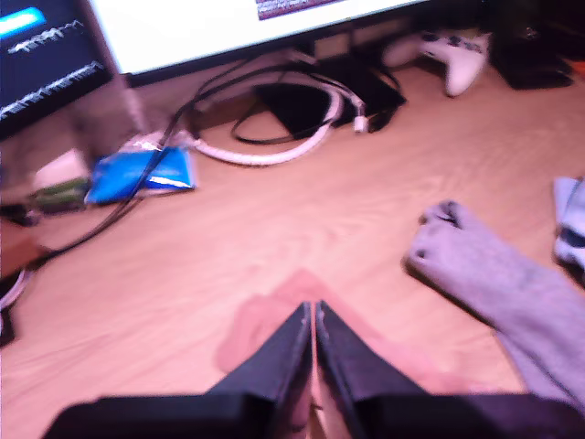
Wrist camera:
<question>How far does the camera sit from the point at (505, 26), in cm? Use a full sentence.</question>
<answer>As far as I can tell, the point at (505, 26) is 66.1 centimeters from the camera.</answer>
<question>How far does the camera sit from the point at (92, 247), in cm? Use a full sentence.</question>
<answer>As far as I can tell, the point at (92, 247) is 44.4 centimeters from the camera.</answer>
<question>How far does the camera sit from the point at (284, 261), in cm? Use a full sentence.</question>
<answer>As far as I can tell, the point at (284, 261) is 41.4 centimeters from the camera.</answer>
